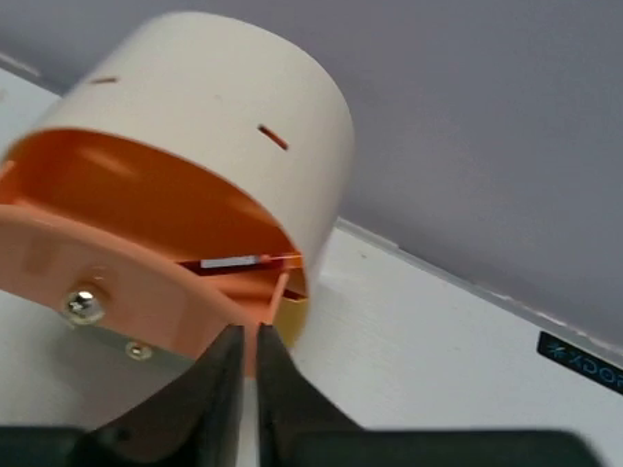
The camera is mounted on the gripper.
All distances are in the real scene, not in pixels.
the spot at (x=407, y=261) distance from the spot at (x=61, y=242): 0.46 m
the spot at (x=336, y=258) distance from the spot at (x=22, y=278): 0.37 m
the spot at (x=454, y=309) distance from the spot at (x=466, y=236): 0.08 m
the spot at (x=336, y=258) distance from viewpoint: 0.61 m
